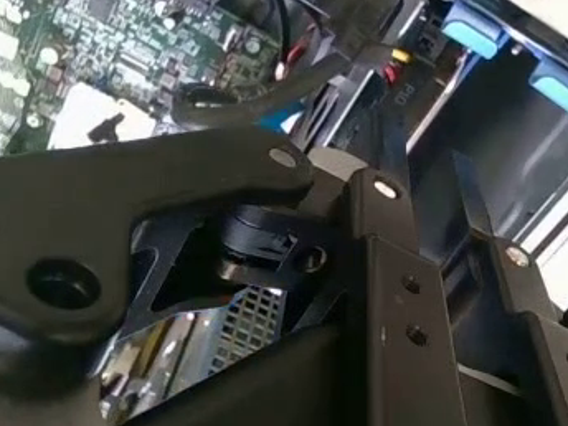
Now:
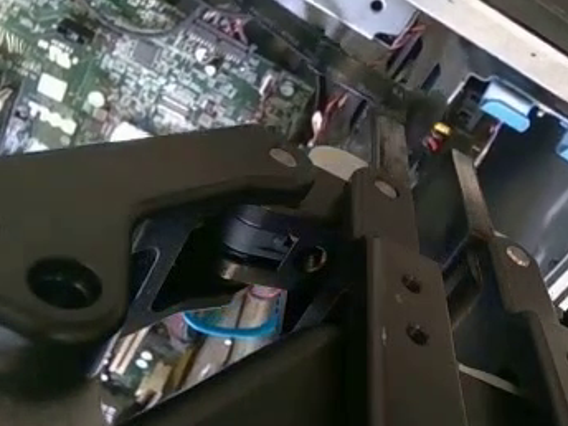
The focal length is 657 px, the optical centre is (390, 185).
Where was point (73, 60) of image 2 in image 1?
[24, 14]
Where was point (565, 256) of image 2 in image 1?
[541, 207]
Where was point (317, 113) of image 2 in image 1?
[280, 64]
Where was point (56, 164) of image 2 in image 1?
on the gripper
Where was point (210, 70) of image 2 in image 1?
[170, 23]
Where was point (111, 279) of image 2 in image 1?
on the gripper
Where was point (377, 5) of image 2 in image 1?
out of view
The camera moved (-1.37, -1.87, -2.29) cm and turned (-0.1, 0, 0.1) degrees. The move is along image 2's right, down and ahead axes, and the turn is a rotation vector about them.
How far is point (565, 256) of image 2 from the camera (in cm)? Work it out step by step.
In image 1: (541, 207)
Lens distortion: small
With the camera's turn undone = (541, 207) rotated by (0.1, 0, -0.1) degrees = (541, 206)
Disparity in y = 206 - 256 = -50 px
Pixels from centre = 206 - 185 = 21 px
Depth = (focal length · move down - pixels from centre · move ahead) / disparity = (657 · (-1.87) - 21 · (-2.29)) / (-50) = (-1228.59 - (-48.09)) / (-50) = -1180.5 / (-50) = 23.6 cm
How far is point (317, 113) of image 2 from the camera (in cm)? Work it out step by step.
In image 1: (280, 64)
Lens distortion: small
With the camera's turn undone = (280, 64) rotated by (0.1, 0, -0.1) degrees = (280, 63)
Disparity in y = 63 - 113 = -50 px
Pixels from centre = 63 - 185 = -122 px
Depth = (focal length · move down - pixels from centre · move ahead) / disparity = (657 · (-1.87) - (-122) · (-2.29)) / (-50) = (-1228.59 - 279.38) / (-50) = -1507.97 / (-50) = 30.2 cm
